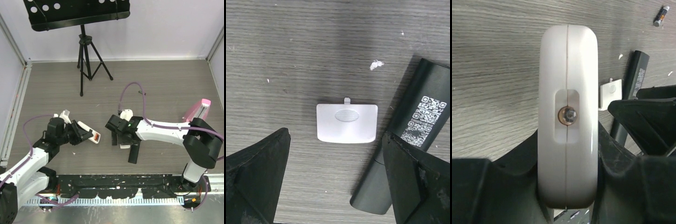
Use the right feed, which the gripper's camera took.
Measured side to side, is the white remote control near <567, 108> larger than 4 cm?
no
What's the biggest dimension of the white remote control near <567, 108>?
The physical length of the white remote control near <567, 108> comes to roughly 6 cm.
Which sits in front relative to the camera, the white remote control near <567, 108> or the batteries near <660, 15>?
Of the white remote control near <567, 108> and the batteries near <660, 15>, nearest the camera position is the white remote control.
